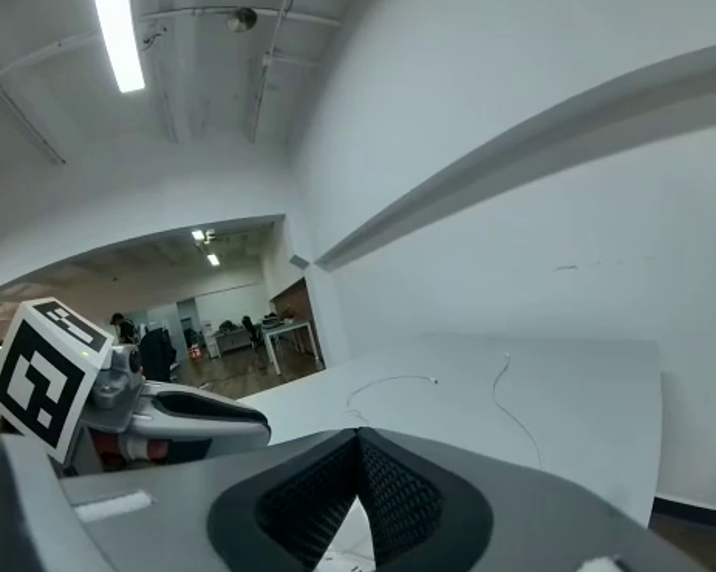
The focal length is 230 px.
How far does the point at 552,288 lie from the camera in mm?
723

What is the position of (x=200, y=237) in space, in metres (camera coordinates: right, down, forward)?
(-3.180, -1.049, 4.245)

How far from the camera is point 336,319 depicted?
8.751 ft

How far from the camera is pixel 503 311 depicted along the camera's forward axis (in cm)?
92.3

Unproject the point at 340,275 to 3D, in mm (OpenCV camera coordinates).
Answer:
(-179, -108, 2454)

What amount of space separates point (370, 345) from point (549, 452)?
1.922 metres

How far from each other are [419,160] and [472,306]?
29.75 inches

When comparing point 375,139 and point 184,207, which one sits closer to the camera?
point 375,139

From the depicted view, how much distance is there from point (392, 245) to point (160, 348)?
93.14 inches

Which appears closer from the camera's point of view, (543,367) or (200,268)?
(543,367)

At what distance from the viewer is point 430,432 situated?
381mm

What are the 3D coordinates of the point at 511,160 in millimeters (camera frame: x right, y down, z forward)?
(608, -529, 794)

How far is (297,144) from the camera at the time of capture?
245.3 cm

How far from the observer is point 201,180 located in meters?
2.269

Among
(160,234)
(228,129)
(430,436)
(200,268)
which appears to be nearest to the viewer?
(430,436)

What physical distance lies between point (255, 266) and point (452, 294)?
5624mm

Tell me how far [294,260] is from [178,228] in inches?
52.77

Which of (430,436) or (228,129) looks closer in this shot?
(430,436)

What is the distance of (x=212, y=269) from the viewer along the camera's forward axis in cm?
549.2

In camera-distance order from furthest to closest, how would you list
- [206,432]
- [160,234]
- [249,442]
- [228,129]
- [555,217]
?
[228,129], [160,234], [555,217], [249,442], [206,432]

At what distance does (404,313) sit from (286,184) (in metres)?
2.175

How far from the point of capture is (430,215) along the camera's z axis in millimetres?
1249

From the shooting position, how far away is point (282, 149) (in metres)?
2.738
